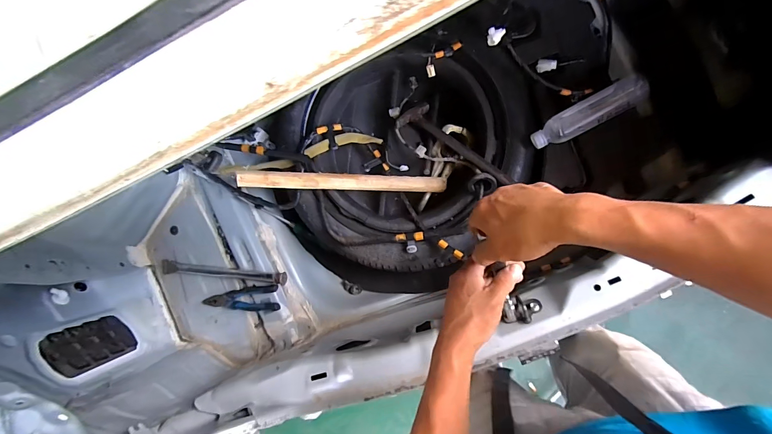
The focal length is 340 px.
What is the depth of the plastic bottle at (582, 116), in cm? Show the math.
Opposite edges: (531, 142), (648, 83)
True span ~ 24.9 cm
Apparent span = sqrt((648 - 531)**2 + (142 - 83)**2) = 131 px
Distance from the camera = focal length * true span / apparent span = 340 * 24.9 / 131 = 64.6 cm
